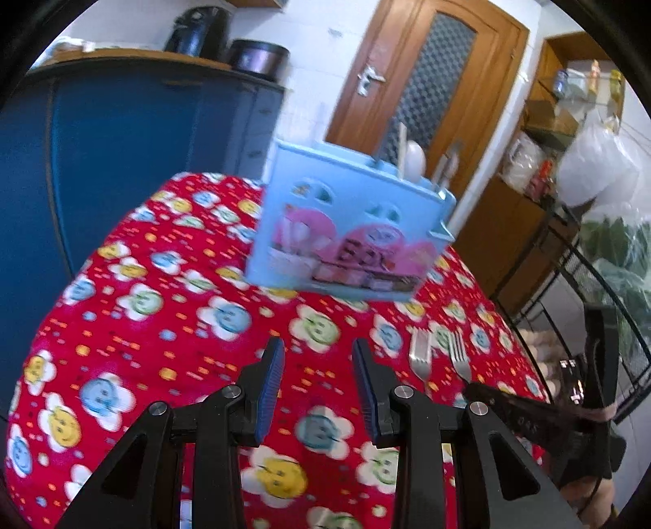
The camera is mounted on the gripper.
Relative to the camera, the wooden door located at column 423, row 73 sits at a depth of 90 centimetres.
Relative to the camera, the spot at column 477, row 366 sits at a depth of 23 centimetres.
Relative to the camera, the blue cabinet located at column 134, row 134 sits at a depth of 37 centimetres.
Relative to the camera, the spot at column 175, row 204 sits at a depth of 30 centimetres.
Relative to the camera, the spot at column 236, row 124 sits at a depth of 81 centimetres.
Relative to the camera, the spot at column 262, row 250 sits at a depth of 21 centimetres.
